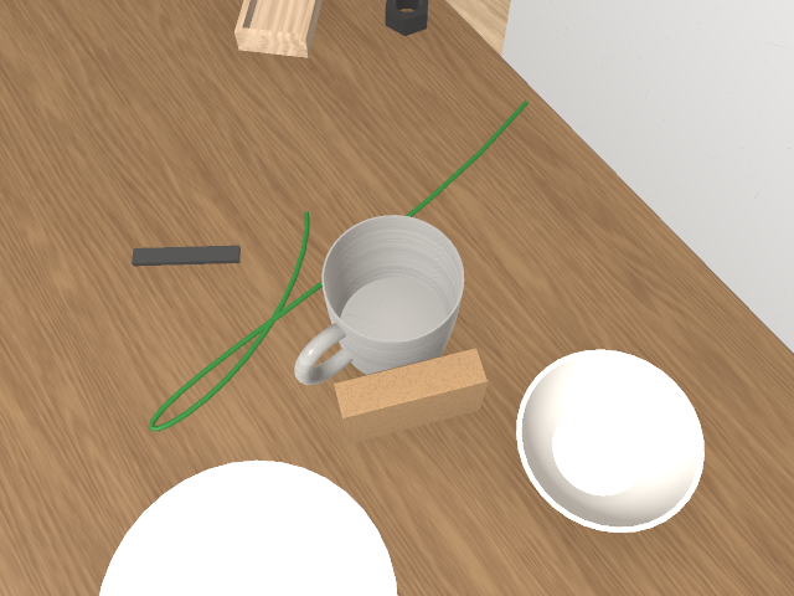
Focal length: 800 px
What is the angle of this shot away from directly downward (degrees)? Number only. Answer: 25
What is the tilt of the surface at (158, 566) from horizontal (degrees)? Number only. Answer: 35
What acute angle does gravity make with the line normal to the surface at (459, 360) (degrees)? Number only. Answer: 0
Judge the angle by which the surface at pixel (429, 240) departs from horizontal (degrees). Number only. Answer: 89
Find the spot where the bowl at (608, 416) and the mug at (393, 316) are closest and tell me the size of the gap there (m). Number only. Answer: 0.054
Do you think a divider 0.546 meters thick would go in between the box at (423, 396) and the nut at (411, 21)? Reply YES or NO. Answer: NO
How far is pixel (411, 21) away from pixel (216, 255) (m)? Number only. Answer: 0.234
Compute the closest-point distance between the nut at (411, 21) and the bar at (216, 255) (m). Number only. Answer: 0.215
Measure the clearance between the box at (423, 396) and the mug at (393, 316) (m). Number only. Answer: 0.006
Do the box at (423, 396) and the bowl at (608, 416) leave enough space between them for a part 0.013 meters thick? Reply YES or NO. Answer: YES
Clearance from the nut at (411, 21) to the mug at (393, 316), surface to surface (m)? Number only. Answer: 0.206
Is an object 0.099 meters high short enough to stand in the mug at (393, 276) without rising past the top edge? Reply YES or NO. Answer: NO
